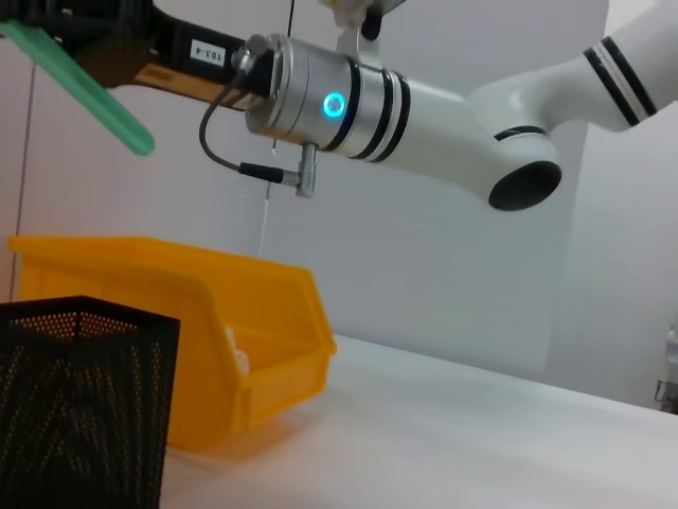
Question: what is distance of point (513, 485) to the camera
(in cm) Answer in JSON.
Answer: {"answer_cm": 46.2}

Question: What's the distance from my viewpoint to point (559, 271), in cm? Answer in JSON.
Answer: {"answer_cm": 78.1}

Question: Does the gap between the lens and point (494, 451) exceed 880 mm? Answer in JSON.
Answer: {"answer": false}

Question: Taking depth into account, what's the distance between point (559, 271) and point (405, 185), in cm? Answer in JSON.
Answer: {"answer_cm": 22.0}

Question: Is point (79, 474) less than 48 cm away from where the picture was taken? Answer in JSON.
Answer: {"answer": true}

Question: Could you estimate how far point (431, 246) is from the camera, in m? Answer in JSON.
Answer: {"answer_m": 0.836}

